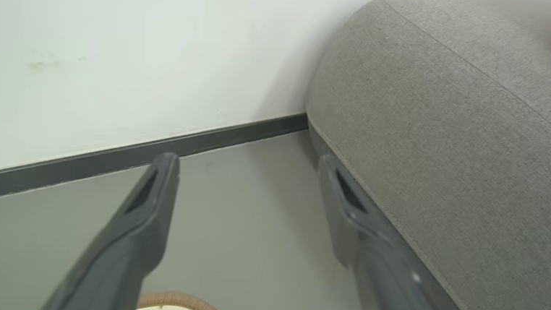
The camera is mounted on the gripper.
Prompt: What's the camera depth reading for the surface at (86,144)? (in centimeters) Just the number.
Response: 50.6

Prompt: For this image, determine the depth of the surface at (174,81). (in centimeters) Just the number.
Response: 50.4

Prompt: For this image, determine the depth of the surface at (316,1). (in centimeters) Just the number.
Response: 52.4

